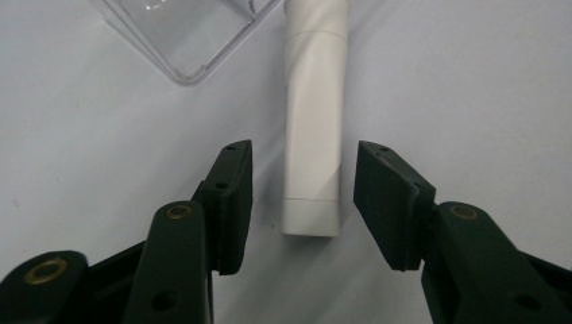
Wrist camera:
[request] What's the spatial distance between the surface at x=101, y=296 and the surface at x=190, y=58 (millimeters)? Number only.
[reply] 101
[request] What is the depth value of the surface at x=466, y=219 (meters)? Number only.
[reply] 0.066
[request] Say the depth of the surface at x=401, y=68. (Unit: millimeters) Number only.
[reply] 127
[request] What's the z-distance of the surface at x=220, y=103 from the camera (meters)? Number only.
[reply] 0.126
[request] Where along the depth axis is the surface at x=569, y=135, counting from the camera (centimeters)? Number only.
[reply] 12.1
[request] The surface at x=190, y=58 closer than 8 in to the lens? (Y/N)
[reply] Y
